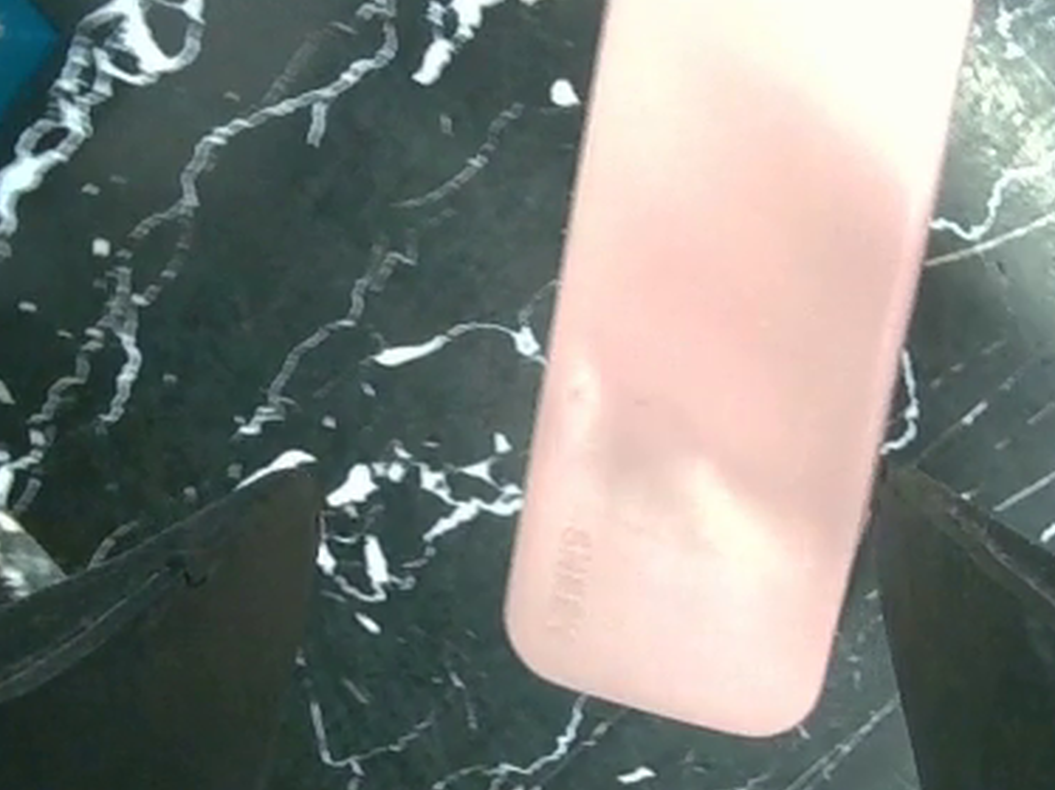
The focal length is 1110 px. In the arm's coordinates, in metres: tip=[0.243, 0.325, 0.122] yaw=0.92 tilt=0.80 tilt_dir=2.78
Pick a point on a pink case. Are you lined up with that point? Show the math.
Pink case: at (779, 46)
Spot straight below the gripper: (700, 414)
Gap right in the picture ~ 0.015 m
Gap up in the picture ~ 0.071 m
Picture right, in the arm's axes = (cos(yaw), sin(yaw)) = (cos(0.92), sin(0.92)) = (0.606, 0.796)
Picture up, in the arm's axes = (-sin(yaw), cos(yaw)) = (-0.796, 0.606)
Move = gap right * picture right + gap up * picture up = 0.015 * (0.606, 0.796) + 0.071 * (-0.796, 0.606) = (-0.047, 0.055) m
Target = tip + move = (0.243, 0.325) + (-0.047, 0.055) = (0.196, 0.380) m
Distance to move = sqrt((-0.047)**2 + 0.055**2) = 0.072 m
Lined up (within 0.02 m)? 0.072 >= 0.02, so no
